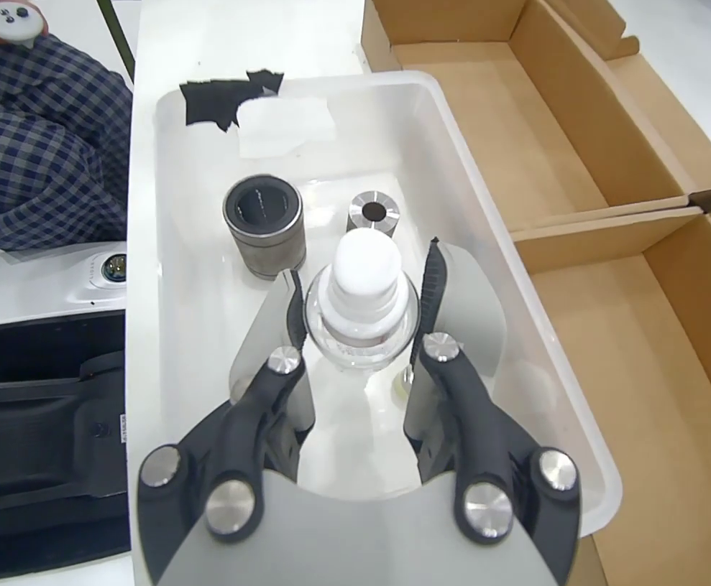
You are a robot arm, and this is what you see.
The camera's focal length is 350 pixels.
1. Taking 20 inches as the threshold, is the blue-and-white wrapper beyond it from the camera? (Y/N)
There isn't a blue-and-white wrapper in this view.
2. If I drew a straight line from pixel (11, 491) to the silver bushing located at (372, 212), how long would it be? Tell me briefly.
Around 24.4 inches, point to point.
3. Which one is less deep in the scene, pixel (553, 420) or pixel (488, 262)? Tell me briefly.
It's pixel (553, 420).
